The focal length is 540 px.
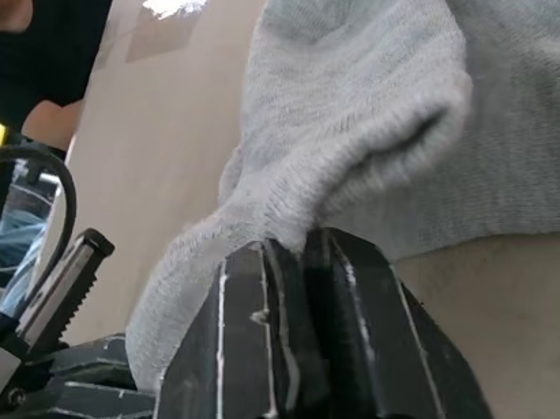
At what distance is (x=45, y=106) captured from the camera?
89.3cm

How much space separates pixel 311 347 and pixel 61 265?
0.142 m

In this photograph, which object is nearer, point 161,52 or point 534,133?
point 534,133

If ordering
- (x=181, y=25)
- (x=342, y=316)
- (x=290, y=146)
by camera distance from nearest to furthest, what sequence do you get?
(x=342, y=316) < (x=290, y=146) < (x=181, y=25)

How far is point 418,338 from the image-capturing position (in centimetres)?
6.6

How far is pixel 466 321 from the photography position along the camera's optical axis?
136mm

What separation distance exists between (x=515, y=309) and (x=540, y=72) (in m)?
0.057

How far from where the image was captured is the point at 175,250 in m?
0.123

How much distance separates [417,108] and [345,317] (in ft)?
0.179

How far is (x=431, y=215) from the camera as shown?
14.9 centimetres

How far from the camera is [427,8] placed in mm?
143

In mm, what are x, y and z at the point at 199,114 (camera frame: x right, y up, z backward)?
(-50, 58, -322)

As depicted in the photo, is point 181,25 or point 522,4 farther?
point 181,25

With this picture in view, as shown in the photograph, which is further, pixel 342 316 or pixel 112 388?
pixel 112 388

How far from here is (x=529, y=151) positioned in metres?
0.129

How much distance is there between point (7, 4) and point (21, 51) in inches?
3.05

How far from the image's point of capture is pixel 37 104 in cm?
89.7

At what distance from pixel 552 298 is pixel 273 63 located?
0.344 ft

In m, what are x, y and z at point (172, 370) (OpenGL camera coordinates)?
(-0.013, -0.020, -0.065)

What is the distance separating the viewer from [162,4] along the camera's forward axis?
491mm

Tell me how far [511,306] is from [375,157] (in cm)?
5.3

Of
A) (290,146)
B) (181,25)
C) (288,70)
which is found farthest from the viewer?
(181,25)

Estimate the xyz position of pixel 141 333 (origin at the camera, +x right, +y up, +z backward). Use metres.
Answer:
(-0.033, -0.030, -0.126)
